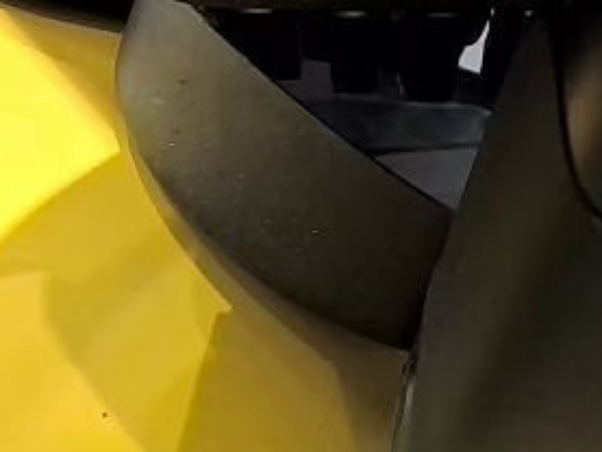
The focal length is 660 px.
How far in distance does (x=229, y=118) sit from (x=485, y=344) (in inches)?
2.53

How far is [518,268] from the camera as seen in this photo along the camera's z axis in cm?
6.5

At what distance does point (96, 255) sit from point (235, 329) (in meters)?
0.028

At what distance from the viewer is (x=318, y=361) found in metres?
0.128

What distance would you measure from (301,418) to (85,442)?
0.033 m

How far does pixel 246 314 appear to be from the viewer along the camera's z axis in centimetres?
13.0

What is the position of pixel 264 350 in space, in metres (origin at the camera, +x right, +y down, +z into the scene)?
(-0.006, 0.022, 0.126)

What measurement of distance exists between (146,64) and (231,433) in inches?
2.56

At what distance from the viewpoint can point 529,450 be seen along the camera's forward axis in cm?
7.7

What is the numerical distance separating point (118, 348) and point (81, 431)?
0.54 inches

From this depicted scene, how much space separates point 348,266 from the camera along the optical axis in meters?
0.120

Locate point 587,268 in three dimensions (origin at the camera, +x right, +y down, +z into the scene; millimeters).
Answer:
(27, 4, 59)

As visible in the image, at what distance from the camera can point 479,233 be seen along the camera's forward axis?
0.072 m

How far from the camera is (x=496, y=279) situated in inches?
2.70

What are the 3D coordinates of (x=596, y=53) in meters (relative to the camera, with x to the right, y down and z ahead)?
(0.025, -0.015, 0.052)

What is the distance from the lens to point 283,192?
0.118 m

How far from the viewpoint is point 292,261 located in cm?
12.6
